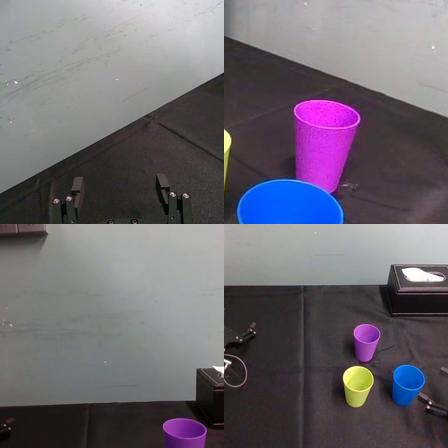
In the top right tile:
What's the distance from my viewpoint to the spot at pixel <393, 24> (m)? The camera is 0.903 meters from the spot at pixel <393, 24>.
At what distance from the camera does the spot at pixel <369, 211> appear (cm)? It's roughly 34.7 centimeters from the lens.
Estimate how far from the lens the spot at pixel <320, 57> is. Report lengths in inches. Depth: 42.0 inches.
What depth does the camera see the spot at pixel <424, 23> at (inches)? That's 33.7 inches.
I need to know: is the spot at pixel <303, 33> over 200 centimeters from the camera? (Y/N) N
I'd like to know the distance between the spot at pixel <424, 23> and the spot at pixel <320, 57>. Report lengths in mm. Straight line: 326 millimeters.
